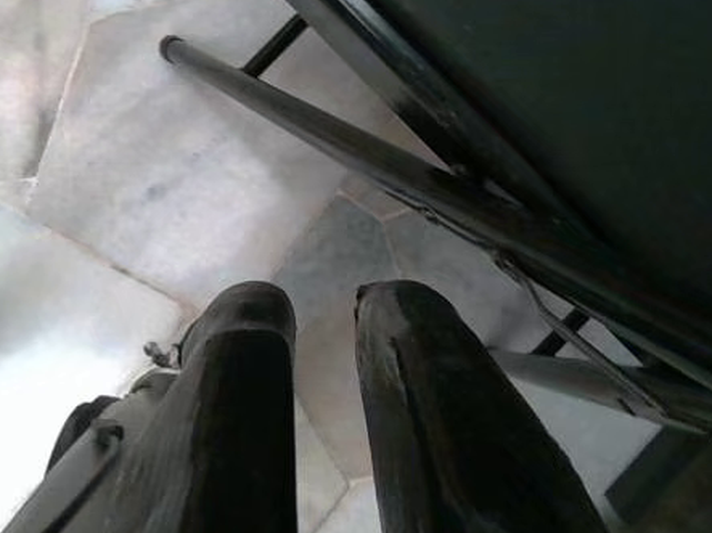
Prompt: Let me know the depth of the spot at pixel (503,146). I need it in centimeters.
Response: 21.4cm

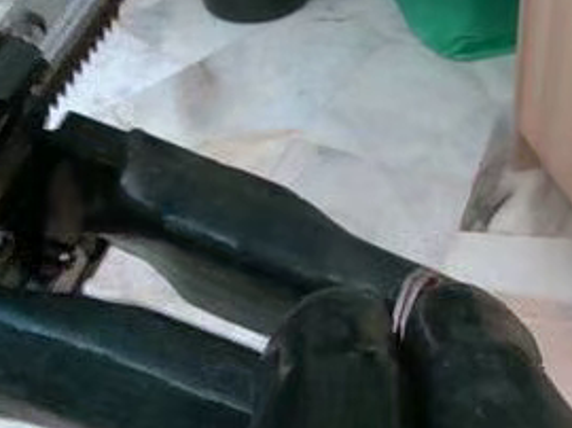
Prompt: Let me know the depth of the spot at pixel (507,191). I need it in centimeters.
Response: 119.7cm

